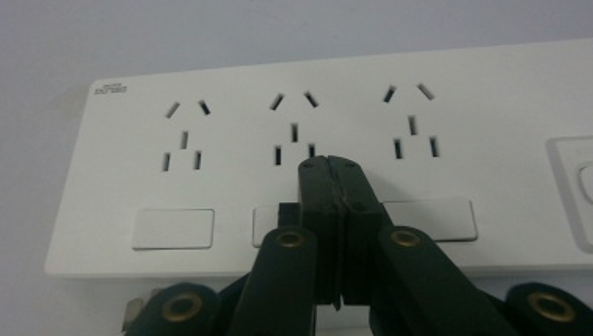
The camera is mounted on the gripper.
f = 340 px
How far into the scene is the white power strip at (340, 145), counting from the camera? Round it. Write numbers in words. Thirteen centimetres
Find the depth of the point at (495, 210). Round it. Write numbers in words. Eleven centimetres
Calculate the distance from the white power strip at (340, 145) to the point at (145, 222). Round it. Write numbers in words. Eight centimetres
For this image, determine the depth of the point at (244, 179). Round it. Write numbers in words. Thirteen centimetres
